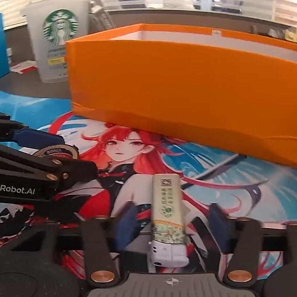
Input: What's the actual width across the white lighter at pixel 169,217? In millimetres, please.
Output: 21 millimetres.
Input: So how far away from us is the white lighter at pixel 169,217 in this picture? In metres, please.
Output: 0.146 metres.
